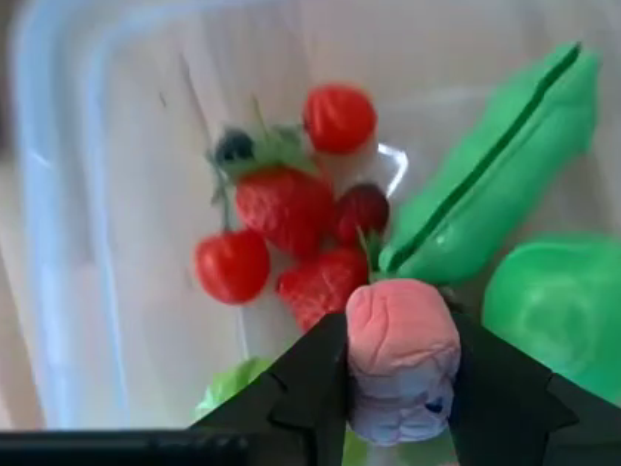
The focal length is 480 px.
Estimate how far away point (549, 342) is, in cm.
12.9
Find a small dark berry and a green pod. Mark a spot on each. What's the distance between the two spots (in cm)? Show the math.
Small dark berry: at (234, 145), depth ≈ 16.5 cm
Green pod: at (454, 224), depth ≈ 13.9 cm
Offset across the image ≈ 7.6 cm
Depth offset = 16.5 − 13.9 = 2.6 cm
Total distance = √(offset across the image² + depth offset²) = √(7.6² + 2.6²) = 8.0 cm
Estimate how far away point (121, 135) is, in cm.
17.9
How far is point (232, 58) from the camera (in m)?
0.178
